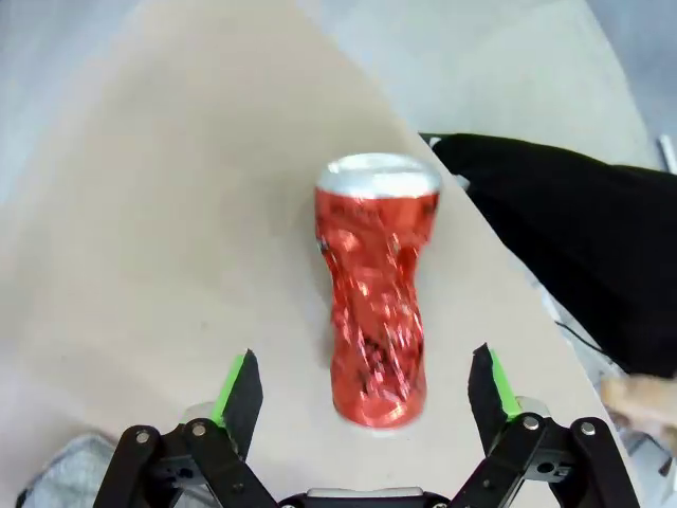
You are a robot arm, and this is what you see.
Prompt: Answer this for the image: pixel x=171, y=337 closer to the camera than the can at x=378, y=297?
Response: no

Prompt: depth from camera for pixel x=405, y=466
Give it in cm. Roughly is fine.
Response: The camera is 27 centimeters from pixel x=405, y=466.

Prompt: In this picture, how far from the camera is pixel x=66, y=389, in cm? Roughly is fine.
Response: It's roughly 19 centimeters from the lens.

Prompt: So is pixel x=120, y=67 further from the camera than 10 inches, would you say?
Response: no

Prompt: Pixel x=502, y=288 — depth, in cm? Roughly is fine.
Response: 22 centimeters from the camera.

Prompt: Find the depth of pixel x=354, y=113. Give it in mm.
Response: Pixel x=354, y=113 sits about 169 millimeters away.

